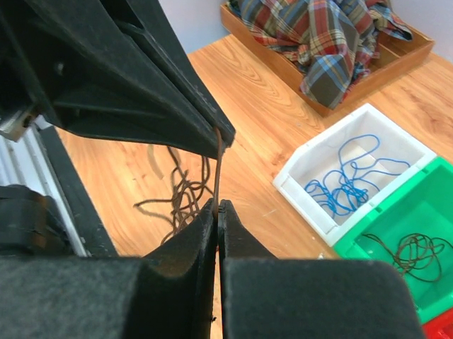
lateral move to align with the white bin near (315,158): 12.9cm right
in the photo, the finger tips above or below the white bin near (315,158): below
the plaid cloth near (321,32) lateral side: right
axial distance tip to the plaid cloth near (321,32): 37.8cm
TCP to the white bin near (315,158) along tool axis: 22.4cm
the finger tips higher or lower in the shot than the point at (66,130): lower
